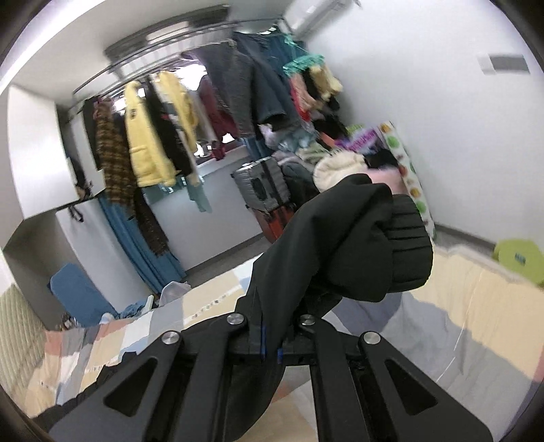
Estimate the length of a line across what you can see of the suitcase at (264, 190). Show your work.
Physical size ≈ 41.8 cm
Edges: (251, 162), (274, 209)
Size in the image = √((274 − 251)² + (209 − 162)²) = 52 px
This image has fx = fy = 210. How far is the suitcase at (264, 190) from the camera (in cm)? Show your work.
Distance = focal length × physical size / size in the image = 210 × 41.8 / 52 = 168.8 cm
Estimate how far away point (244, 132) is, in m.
1.177
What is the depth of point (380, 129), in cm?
125.9
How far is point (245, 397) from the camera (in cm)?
7.9
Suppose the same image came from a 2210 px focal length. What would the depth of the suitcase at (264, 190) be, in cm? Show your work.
Distance = focal length × physical size / size in the image = 2210 × 41.8 / 52 = 1776.5 cm
